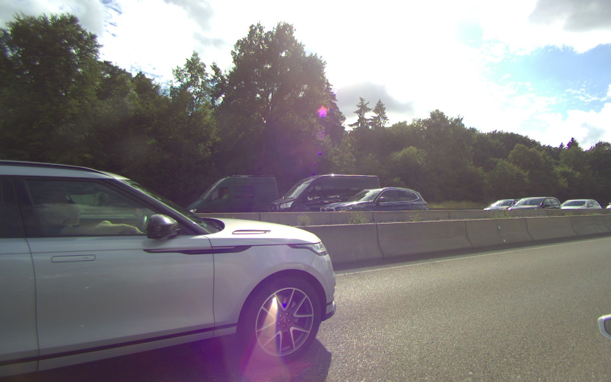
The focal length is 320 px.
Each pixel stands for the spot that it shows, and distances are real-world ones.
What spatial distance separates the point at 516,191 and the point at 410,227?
69630mm

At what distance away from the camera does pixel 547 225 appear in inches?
472

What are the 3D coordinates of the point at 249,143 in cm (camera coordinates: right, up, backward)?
(-752, 607, -4243)

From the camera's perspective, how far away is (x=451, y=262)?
6.82 m

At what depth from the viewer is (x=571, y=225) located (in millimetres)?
12998

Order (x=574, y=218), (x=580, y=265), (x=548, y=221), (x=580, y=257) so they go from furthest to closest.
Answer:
1. (x=574, y=218)
2. (x=548, y=221)
3. (x=580, y=257)
4. (x=580, y=265)

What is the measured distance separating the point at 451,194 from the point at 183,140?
55.4 metres

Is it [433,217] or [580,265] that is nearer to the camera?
[580,265]

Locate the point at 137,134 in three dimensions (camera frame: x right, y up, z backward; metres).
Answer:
(-20.98, 6.72, -39.56)

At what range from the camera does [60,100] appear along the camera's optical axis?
33.0 m

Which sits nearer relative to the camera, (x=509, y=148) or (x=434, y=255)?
(x=434, y=255)

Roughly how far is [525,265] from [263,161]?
3710cm

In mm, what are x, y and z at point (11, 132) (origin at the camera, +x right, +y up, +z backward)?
(-27630, 5273, -29857)

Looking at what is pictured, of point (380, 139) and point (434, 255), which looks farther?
point (380, 139)

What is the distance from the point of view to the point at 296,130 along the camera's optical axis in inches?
1688

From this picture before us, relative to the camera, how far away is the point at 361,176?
59.2 m

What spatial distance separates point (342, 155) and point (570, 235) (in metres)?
47.2

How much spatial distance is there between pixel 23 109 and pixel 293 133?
27.9 meters

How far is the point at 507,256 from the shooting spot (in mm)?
7738

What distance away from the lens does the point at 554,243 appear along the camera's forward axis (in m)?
9.95

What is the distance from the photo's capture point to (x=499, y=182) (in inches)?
2430

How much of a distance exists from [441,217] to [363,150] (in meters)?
62.5

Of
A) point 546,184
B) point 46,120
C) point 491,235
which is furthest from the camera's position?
point 546,184
